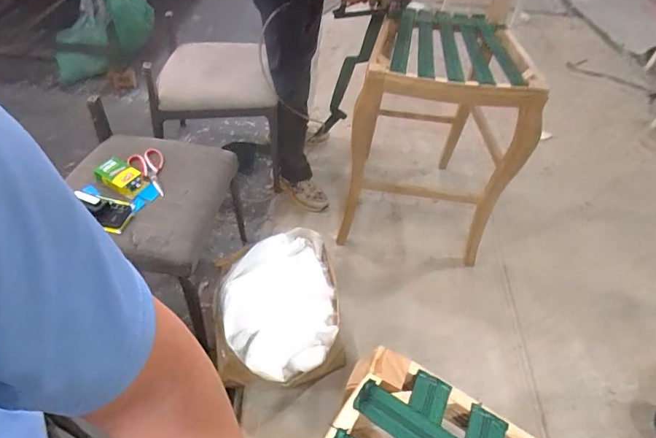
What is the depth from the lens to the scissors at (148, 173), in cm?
129.2
